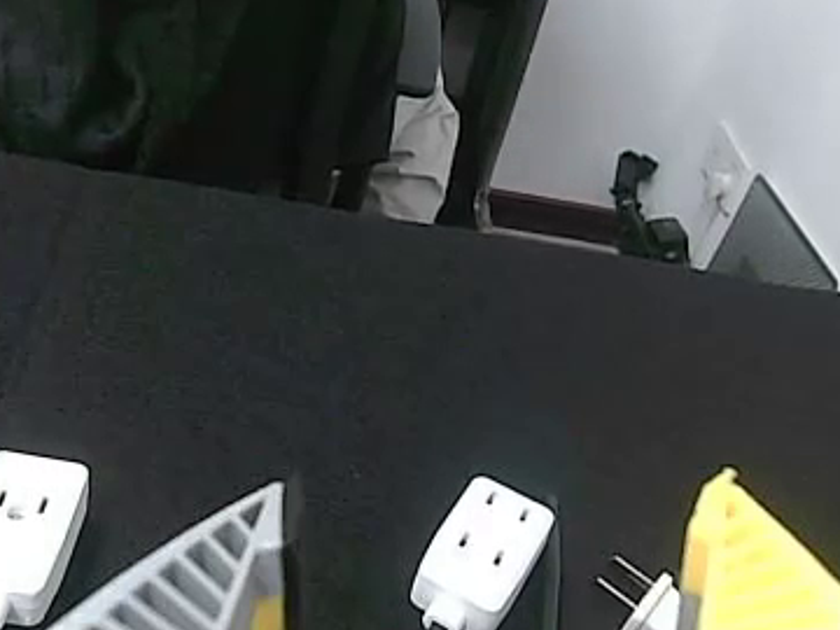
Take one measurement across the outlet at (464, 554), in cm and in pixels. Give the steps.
Physical size: about 3.0 cm
Endpoints: (434, 537), (521, 586)
Size in the image = sqrt((521 - 434)^2 + (586 - 537)^2) = 100 px
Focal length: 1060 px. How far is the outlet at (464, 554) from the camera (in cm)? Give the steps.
Distance from the camera = focal length * physical size / size in the image = 1060 * 3.0 / 100 = 31.8 cm
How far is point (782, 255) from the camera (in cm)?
121.8
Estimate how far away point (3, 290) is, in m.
0.399
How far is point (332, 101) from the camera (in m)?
0.717
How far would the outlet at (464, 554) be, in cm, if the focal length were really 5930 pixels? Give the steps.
Distance from the camera = focal length * physical size / size in the image = 5930 * 3.0 / 100 = 177.9 cm
